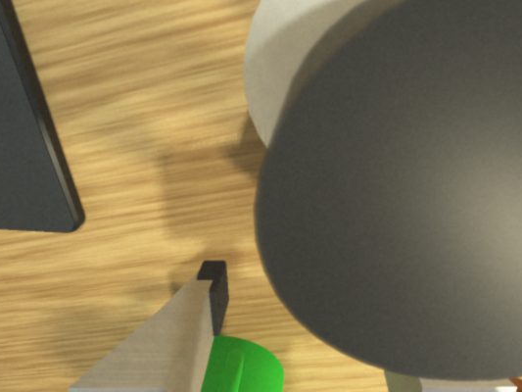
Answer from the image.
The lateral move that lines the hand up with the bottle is 0.9 centimeters right.
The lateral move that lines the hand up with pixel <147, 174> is 7.9 centimeters left.
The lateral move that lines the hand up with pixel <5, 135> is 14.1 centimeters left.
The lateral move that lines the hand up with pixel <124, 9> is 7.1 centimeters left.
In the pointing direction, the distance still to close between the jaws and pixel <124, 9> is 4.7 centimeters.
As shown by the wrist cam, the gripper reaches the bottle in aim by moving up.
